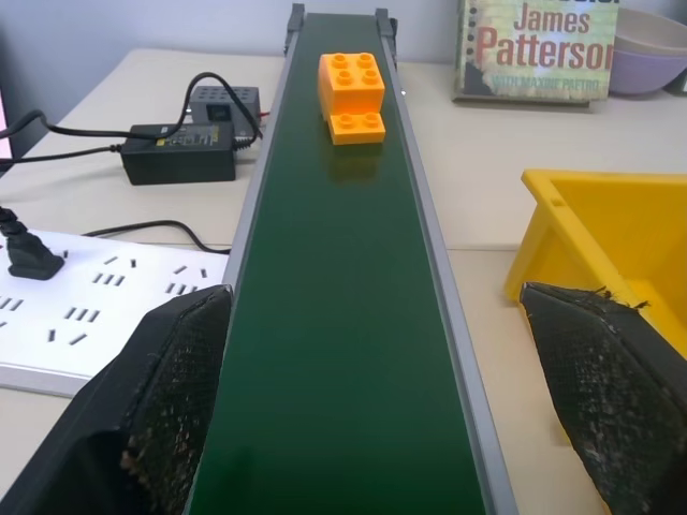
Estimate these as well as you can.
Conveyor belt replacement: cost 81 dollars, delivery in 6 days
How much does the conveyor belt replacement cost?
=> The conveyor belt replacement costs 81 dollars.
From where this photo was taken, how far away is the white power strip at (85, 310), in mm? Leave out the unit.
=> 220
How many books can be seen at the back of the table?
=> One book
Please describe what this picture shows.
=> A gripper's two dark fingers reach over a green conveyor belt with orange toy bricks on it, with a power strip, a black adapter, a yellow bin, a book and bowls around it.
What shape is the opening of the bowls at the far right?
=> Round
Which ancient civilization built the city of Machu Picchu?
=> The Inca
